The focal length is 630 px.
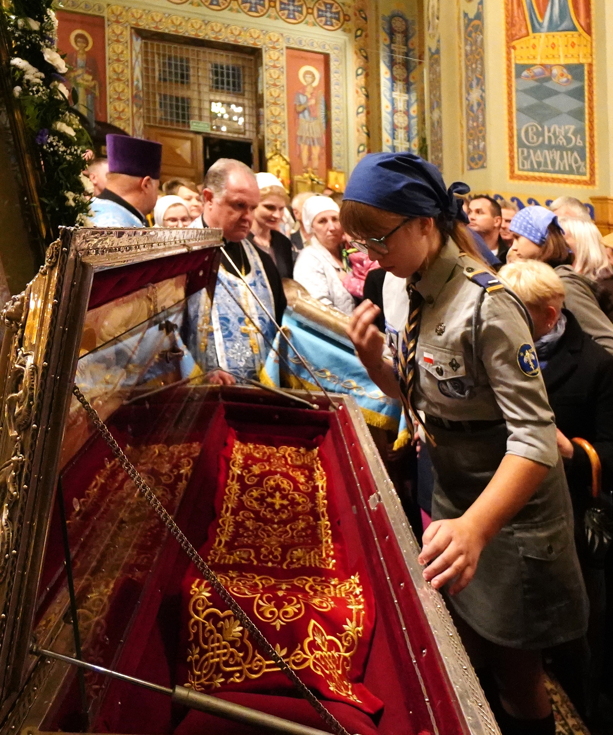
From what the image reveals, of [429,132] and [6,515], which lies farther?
[429,132]

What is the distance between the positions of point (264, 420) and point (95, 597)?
1.72m

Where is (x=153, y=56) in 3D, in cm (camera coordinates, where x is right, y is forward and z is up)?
(-250, 1024, 509)

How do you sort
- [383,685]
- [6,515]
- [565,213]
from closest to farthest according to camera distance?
[6,515] → [383,685] → [565,213]

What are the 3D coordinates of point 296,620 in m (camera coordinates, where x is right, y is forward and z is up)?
(-0.02, 1.23, -0.50)

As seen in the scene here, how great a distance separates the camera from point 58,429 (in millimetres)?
736

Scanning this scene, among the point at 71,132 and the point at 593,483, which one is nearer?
the point at 593,483

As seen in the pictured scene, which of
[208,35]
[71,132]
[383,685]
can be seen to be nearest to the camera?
[383,685]

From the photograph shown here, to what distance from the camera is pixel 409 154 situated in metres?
1.27

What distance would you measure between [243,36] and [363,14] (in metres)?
2.30

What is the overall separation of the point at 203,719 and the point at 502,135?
7538 mm

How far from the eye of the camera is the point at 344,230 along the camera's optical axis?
1277 millimetres

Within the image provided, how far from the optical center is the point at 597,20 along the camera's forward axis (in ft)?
24.1

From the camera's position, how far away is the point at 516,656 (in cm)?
150

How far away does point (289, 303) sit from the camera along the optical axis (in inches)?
128

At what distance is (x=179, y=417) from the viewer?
2076 millimetres

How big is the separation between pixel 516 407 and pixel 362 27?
11.9 m

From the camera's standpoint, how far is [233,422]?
270 centimetres

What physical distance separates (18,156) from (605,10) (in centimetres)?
727

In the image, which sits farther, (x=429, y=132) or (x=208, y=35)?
(x=208, y=35)

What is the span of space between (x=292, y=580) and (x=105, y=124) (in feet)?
29.2

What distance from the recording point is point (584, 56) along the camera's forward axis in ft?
24.6

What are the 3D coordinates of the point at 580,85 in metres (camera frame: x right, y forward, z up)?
(3.28, 7.48, 3.38)
